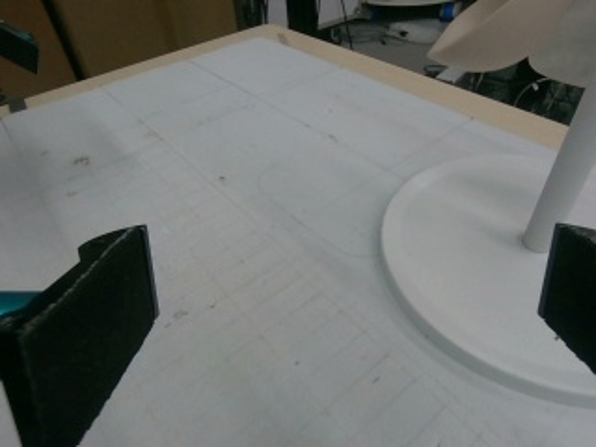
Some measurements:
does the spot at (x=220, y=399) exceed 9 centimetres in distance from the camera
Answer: yes
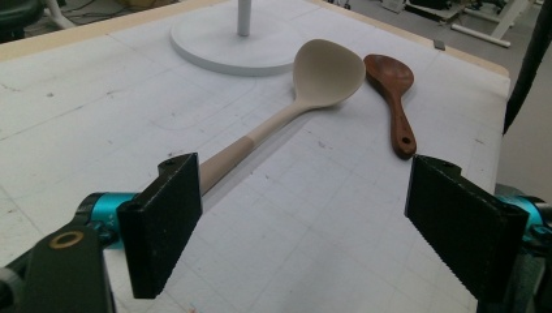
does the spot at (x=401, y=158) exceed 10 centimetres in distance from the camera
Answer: yes
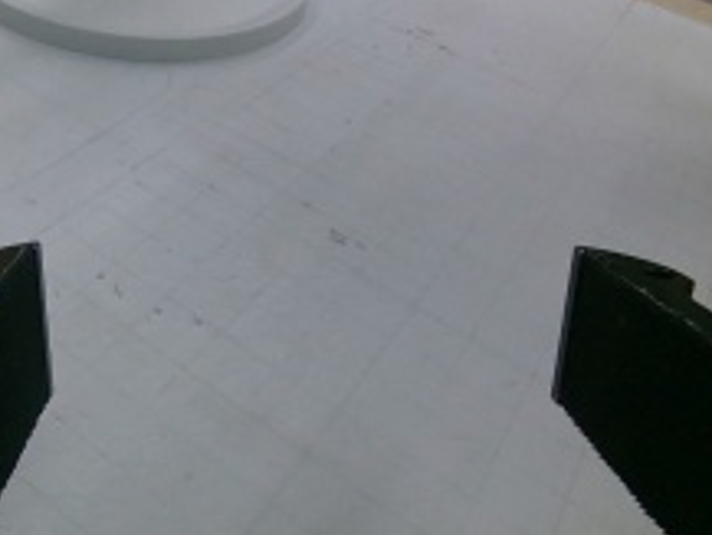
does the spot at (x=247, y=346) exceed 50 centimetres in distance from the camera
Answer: no
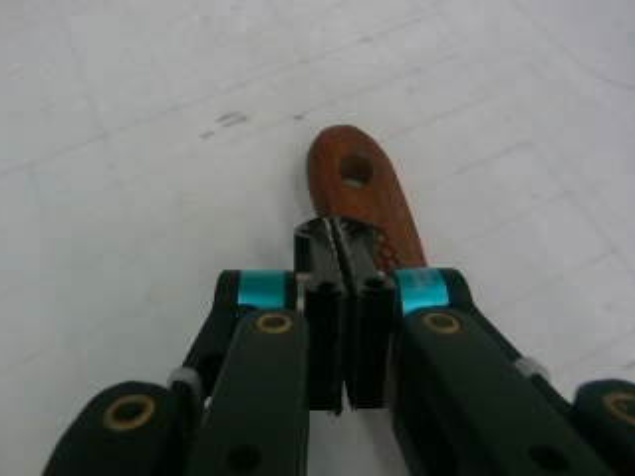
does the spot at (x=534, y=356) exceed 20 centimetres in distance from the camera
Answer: no
